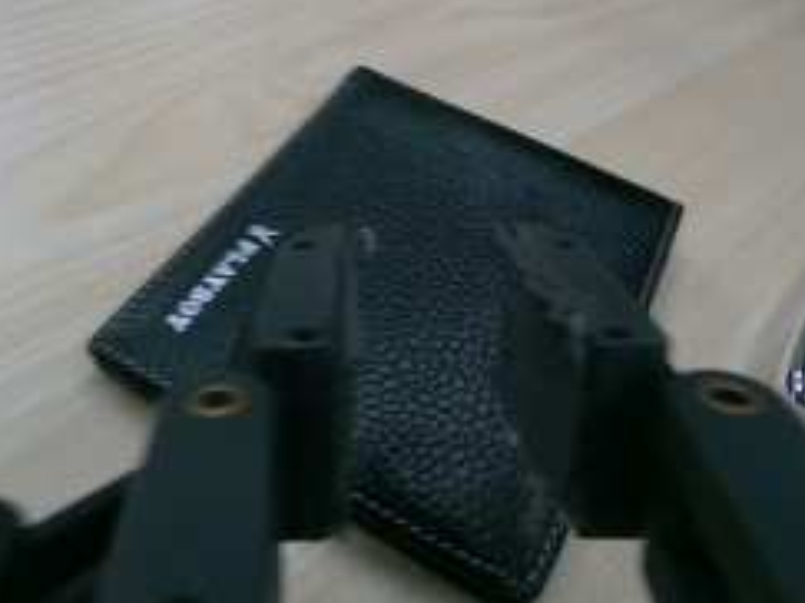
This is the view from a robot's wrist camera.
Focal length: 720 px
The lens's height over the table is 13.7 centimetres.
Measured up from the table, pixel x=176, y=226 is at 0.0 centimetres.
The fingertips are 5.0 centimetres off the table.
